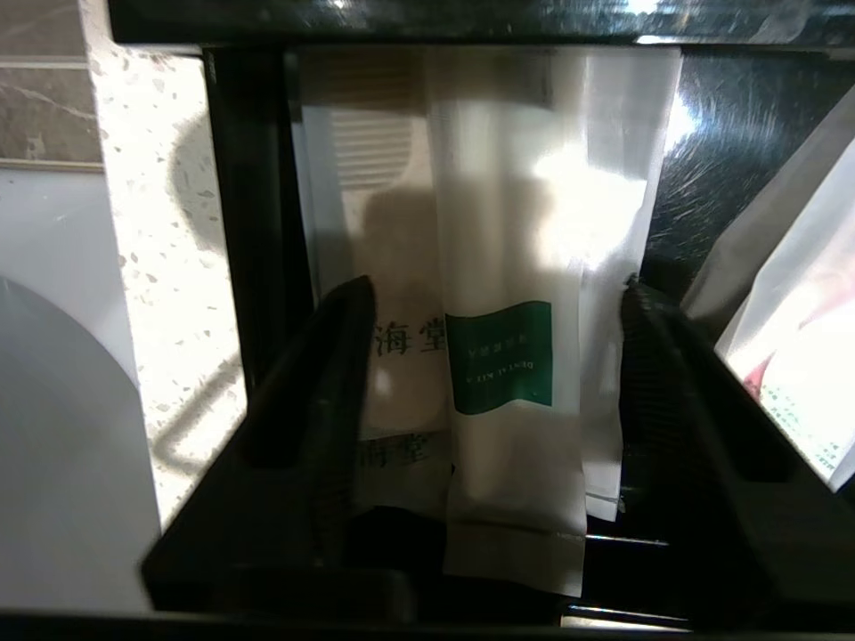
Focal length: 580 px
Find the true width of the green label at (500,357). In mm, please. About 16 mm
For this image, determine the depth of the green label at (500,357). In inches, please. About 3.6 in
